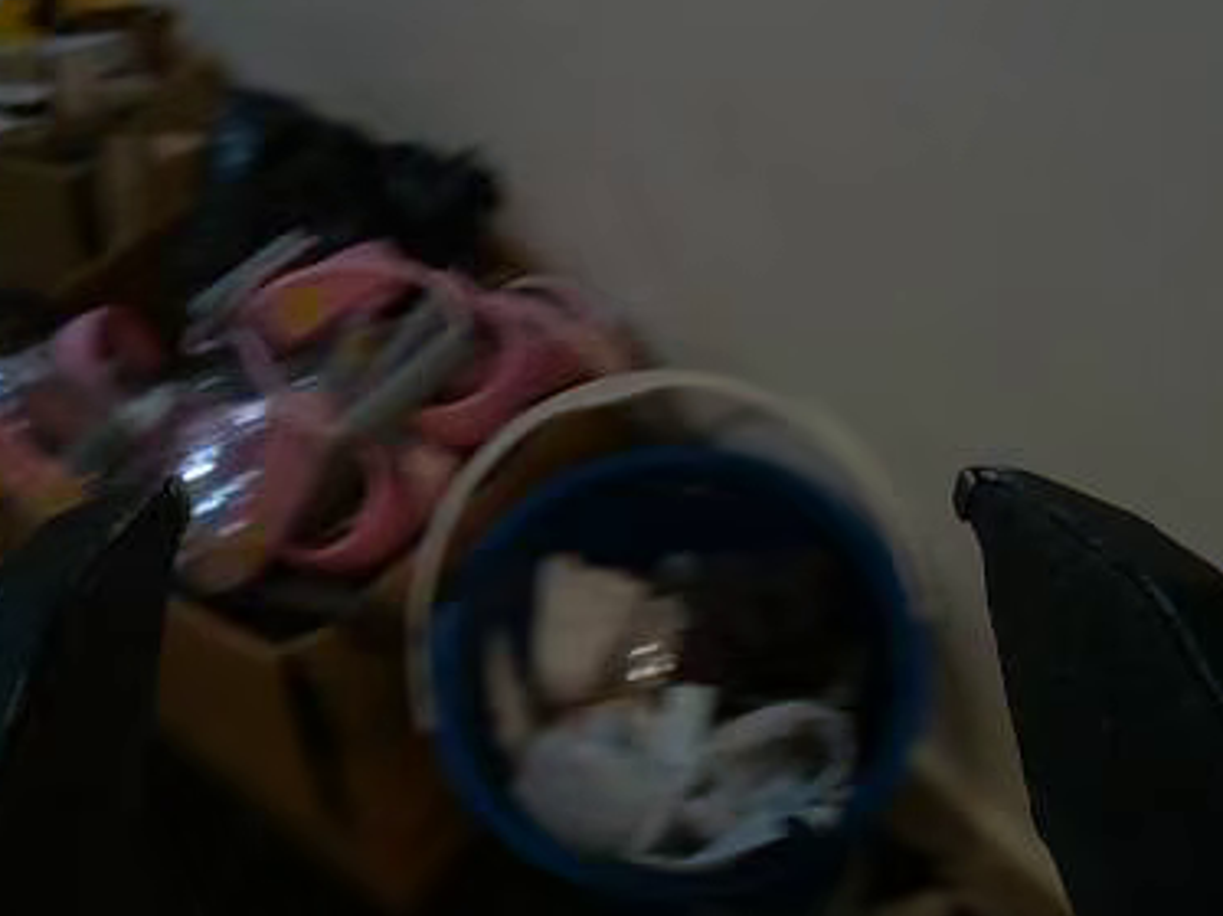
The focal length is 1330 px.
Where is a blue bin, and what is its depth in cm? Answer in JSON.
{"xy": [609, 502], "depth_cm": 82.3}
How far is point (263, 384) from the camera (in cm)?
86.4
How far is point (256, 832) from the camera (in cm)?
95.2
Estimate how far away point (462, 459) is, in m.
0.835
